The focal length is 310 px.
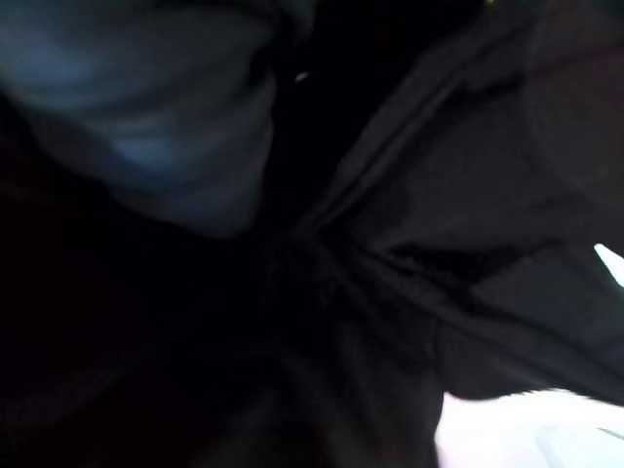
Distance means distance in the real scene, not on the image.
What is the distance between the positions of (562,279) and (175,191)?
0.119 meters

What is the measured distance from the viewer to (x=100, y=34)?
41 mm

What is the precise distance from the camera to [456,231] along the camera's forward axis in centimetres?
10.8

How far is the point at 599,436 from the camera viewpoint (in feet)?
0.436

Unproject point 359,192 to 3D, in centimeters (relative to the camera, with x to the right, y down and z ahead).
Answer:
(2.0, -1.8, 9.7)

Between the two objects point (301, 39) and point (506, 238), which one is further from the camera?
point (506, 238)

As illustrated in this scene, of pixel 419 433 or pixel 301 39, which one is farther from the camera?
pixel 419 433

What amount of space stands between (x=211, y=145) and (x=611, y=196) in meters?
0.133

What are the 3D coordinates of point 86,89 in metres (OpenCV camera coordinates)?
(-0.032, -0.024, 0.047)

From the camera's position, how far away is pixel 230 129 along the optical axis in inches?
2.47

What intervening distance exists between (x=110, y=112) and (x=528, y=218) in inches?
4.90

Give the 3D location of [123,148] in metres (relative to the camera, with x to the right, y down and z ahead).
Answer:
(-0.033, -0.019, 0.058)

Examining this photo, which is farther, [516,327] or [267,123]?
[516,327]

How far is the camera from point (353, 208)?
97 millimetres

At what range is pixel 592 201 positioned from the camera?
10.5 centimetres

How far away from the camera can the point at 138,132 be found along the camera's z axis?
0.055 m

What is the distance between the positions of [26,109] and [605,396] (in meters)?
0.175

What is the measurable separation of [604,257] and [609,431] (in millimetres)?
90

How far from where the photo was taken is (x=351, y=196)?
96mm

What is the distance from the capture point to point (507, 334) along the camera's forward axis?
10.2 cm
